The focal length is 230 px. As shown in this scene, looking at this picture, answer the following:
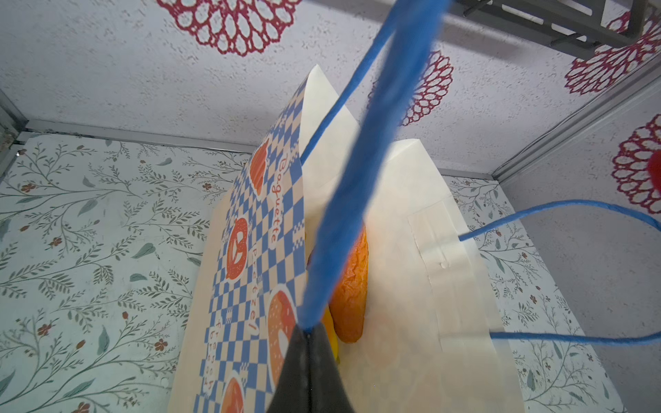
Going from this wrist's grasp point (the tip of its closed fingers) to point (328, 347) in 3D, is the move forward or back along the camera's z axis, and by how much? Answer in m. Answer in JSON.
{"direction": "back", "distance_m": 0.017}

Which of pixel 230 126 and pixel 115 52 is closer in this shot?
pixel 115 52

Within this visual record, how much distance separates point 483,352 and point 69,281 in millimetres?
489

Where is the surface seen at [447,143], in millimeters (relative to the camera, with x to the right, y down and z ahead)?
(361, -153, 618)

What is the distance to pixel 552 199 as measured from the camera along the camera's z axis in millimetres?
628

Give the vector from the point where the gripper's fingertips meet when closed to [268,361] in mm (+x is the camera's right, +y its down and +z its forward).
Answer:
(-21, 22, 20)

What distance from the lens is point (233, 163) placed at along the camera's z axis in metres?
0.483

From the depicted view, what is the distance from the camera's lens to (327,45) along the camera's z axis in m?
0.390

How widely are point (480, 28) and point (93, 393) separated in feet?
2.448

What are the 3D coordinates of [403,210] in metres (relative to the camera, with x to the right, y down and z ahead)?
(0.104, 0.006, 0.264)

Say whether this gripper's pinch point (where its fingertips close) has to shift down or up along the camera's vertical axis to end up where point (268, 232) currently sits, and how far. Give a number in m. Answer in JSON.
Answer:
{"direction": "up", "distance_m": 0.034}

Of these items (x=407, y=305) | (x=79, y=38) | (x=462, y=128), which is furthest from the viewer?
(x=462, y=128)

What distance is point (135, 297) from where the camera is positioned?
1.085 feet

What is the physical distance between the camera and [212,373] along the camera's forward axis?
0.581ft

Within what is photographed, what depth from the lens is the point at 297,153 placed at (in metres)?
0.140

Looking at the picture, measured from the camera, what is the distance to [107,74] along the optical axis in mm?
387

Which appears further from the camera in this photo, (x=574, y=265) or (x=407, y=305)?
(x=574, y=265)

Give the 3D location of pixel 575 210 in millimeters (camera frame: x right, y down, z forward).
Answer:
(666, 14, 584)

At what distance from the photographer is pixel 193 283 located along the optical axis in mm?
358

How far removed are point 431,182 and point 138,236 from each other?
427mm

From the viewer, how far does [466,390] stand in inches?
6.78

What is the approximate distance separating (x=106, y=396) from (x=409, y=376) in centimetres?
34.9

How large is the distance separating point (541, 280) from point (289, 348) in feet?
2.370

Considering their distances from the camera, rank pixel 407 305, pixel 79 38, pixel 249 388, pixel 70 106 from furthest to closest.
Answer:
pixel 70 106, pixel 79 38, pixel 407 305, pixel 249 388

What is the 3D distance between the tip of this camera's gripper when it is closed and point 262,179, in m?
0.121

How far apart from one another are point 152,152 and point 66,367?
329 millimetres

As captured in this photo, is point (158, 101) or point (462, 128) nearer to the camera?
point (158, 101)
